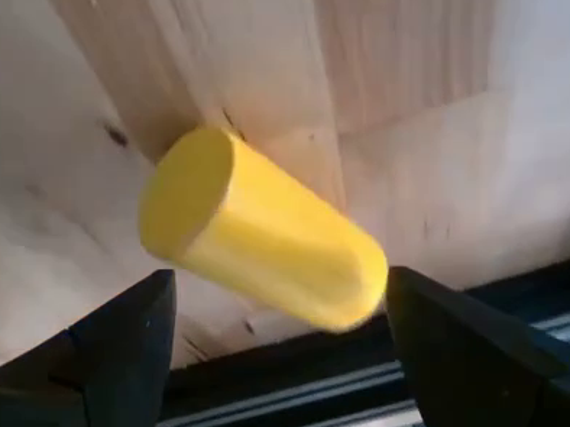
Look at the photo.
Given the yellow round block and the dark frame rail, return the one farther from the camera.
The dark frame rail.
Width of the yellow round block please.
About 1.1 in.
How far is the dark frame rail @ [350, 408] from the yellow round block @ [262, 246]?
About 5.0 in.
